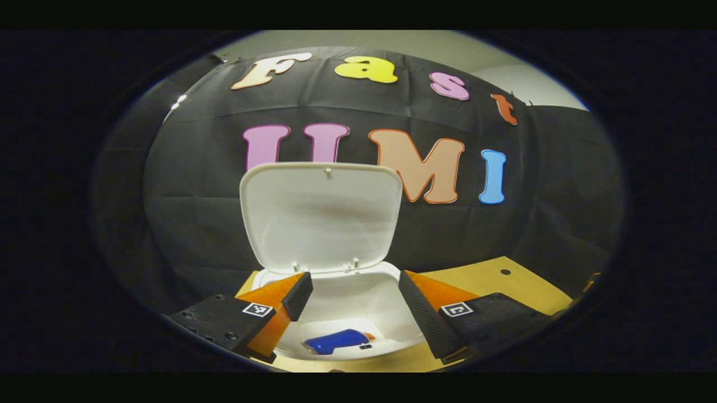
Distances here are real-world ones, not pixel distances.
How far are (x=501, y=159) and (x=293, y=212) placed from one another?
32.05 inches

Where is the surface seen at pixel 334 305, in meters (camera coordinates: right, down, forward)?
(-0.047, 0.228, 0.290)

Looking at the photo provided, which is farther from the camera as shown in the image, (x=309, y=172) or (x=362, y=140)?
(x=362, y=140)

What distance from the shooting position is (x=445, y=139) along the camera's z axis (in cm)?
52.0

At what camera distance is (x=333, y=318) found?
0.312 m

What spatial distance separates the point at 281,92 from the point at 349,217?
532 millimetres

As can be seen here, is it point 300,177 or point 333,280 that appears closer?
point 300,177

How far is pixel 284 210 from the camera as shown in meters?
0.194

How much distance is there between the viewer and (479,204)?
60.6 cm

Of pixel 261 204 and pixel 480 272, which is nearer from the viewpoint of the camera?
pixel 261 204

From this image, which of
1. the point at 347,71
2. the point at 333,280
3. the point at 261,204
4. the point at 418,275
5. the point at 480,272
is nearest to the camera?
the point at 418,275

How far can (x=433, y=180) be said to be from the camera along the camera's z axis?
1.809ft

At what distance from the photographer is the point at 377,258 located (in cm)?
26.7

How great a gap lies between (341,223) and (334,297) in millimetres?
172

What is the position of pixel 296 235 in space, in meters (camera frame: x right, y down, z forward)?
(-0.079, 0.046, 0.211)

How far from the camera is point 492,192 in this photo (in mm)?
591

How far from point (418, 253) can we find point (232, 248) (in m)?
0.695

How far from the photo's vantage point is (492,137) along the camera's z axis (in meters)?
0.537

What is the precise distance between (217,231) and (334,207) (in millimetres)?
546

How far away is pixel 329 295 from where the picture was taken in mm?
268

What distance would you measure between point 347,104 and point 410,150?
0.253m

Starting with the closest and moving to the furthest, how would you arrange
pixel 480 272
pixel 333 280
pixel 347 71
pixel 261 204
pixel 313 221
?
1. pixel 261 204
2. pixel 313 221
3. pixel 333 280
4. pixel 347 71
5. pixel 480 272

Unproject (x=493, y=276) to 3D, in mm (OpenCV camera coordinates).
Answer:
(584, 360, 534)
